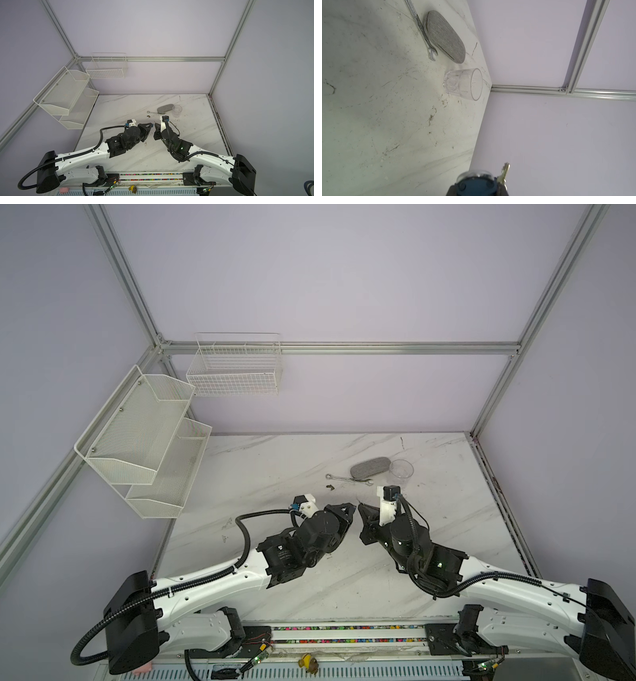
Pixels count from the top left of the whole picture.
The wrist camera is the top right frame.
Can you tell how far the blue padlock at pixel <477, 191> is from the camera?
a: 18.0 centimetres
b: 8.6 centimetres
b

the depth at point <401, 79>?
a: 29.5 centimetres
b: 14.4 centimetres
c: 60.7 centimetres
a

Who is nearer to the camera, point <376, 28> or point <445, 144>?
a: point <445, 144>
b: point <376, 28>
b

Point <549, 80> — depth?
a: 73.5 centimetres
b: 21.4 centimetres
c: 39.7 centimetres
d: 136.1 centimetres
a

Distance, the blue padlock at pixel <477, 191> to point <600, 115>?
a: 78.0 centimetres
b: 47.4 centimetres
a

